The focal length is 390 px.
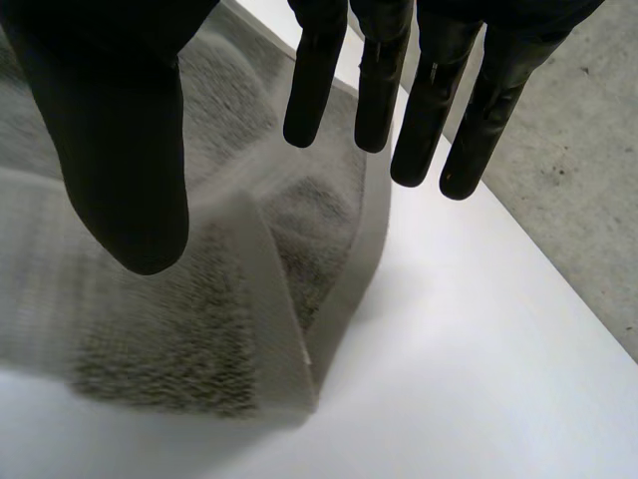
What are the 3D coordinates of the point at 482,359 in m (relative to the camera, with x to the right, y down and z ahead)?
(0.114, 0.084, 0.266)

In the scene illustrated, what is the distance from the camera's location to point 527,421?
0.249m

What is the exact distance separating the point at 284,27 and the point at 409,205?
26.4 cm

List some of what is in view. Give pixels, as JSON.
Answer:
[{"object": "towel", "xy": [151, 329]}]

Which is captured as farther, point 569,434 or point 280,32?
point 280,32

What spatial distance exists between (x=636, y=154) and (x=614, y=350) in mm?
216

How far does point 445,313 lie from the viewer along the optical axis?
10.95 inches

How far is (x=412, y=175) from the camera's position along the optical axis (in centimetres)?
14.2

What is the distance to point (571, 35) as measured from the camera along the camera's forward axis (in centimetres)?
45.7

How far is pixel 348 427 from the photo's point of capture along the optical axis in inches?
7.09

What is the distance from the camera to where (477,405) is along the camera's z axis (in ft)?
0.761

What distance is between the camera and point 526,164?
502 millimetres

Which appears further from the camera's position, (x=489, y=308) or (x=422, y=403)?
(x=489, y=308)

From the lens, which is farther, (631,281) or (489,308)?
(631,281)

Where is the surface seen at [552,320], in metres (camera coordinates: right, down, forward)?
(0.226, 0.081, 0.372)

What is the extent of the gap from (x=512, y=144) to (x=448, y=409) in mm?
411

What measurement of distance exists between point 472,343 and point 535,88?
376mm

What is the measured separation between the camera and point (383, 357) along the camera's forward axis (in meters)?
0.219
